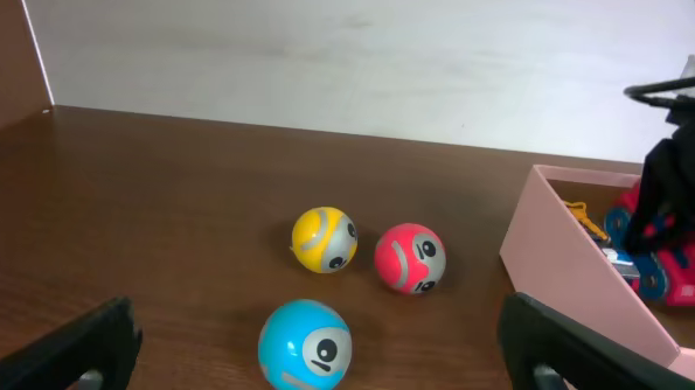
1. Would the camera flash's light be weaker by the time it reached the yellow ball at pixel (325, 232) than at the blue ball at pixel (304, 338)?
yes
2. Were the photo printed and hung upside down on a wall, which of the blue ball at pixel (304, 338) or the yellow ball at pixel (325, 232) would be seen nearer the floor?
the yellow ball
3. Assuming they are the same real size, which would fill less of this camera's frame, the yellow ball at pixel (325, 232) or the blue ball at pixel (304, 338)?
the yellow ball
